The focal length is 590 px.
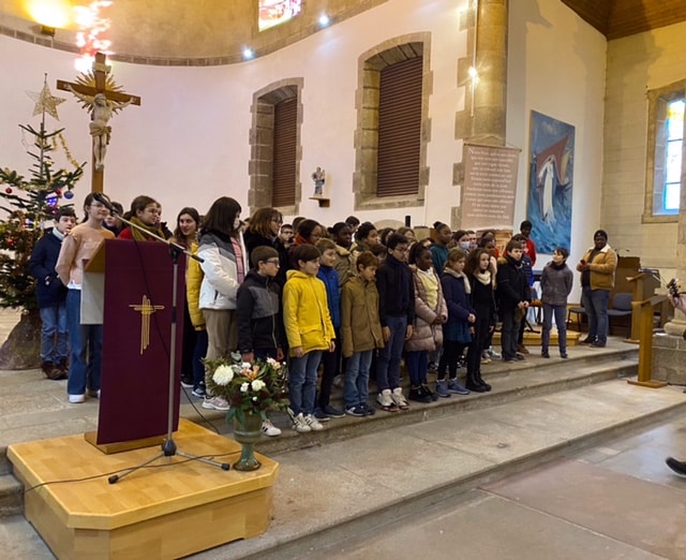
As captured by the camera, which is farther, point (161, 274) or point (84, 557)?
point (161, 274)

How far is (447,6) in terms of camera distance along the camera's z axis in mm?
8852

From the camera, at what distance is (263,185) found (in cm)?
1276

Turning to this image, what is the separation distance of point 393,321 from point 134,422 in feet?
7.25

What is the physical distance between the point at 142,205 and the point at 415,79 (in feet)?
23.6

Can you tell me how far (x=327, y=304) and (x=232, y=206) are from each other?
94cm

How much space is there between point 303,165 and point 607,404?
24.7 ft

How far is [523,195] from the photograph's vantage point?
9.10 meters

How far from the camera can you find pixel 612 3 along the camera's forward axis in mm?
10594

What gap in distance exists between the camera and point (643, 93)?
10.4 m

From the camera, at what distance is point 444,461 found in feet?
12.6

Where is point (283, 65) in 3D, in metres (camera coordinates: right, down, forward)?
(-1.21, -4.35, 11.95)

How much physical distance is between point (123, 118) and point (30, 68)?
1.83 meters

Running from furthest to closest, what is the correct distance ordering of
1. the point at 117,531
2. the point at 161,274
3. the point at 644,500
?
1. the point at 644,500
2. the point at 161,274
3. the point at 117,531

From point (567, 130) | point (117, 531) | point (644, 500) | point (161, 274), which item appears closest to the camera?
point (117, 531)

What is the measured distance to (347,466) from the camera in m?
3.68

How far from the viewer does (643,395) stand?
622 cm

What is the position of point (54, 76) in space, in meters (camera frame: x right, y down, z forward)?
(-5.52, -3.88, 11.23)

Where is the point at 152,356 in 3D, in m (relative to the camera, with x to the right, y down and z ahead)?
(-0.95, 0.38, 2.92)

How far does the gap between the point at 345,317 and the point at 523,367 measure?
294 cm

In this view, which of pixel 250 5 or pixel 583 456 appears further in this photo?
pixel 250 5

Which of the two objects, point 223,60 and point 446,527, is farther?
point 223,60

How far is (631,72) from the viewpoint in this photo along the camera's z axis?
34.7ft
